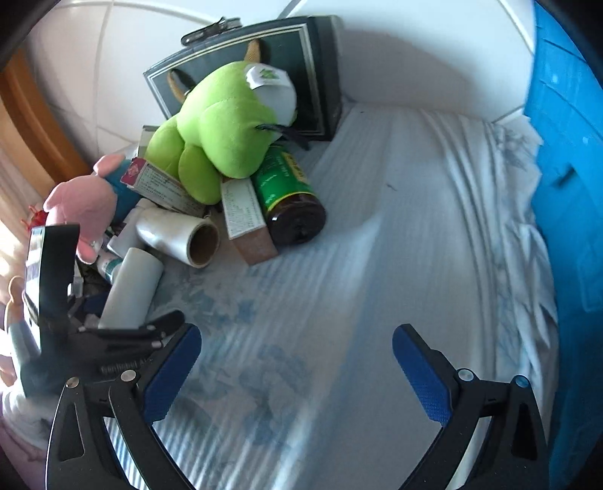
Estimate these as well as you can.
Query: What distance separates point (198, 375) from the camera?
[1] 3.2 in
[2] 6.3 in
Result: 2
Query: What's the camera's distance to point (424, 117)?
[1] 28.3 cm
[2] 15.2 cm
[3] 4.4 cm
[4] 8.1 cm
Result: 1
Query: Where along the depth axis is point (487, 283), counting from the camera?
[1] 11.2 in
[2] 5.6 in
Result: 2
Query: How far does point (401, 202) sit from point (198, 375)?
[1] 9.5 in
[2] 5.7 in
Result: 1
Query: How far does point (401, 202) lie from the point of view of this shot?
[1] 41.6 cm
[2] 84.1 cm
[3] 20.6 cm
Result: 3
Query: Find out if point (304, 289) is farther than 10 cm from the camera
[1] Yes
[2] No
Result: 1
